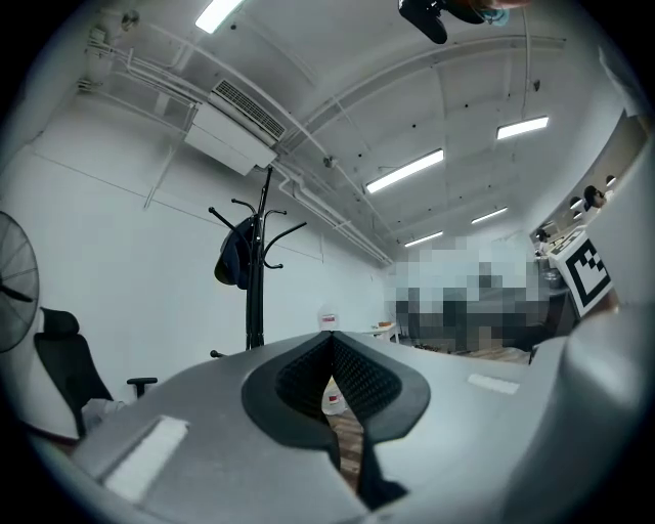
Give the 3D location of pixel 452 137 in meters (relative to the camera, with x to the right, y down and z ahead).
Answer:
(2.195, -2.191, 1.871)

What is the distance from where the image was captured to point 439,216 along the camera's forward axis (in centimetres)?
416.7

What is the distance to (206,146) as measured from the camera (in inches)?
43.95

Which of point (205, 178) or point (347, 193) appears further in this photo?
point (347, 193)

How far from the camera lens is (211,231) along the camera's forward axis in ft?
4.25

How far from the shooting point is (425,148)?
211.1cm

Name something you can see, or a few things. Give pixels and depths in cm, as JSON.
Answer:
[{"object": "coat rack", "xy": [252, 275], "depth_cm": 47.7}]

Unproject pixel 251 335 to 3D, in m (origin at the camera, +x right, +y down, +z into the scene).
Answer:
(-0.236, 0.227, 0.410)

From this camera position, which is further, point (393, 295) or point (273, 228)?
point (393, 295)

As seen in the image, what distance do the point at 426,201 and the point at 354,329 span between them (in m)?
3.64

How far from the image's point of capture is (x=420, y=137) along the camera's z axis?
1.92 m

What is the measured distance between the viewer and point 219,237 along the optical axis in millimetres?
1354

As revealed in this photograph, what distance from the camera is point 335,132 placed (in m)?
1.84

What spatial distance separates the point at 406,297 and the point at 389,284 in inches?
28.86

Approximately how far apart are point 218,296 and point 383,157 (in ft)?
10.08

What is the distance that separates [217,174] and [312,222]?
1697 mm

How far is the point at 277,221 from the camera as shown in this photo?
208.6 centimetres

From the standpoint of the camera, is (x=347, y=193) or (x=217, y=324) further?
(x=347, y=193)
